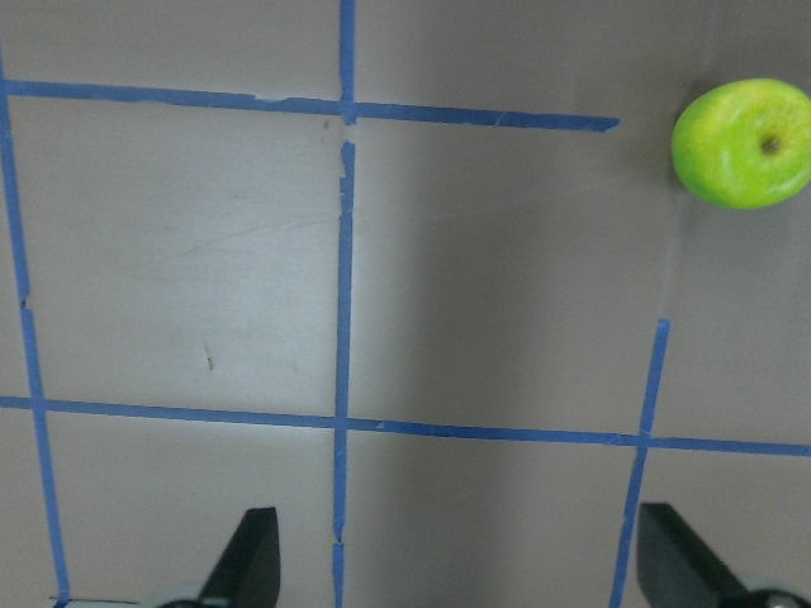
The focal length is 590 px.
the green apple @ 741,138 from gripper fingertips ... 314 millimeters.
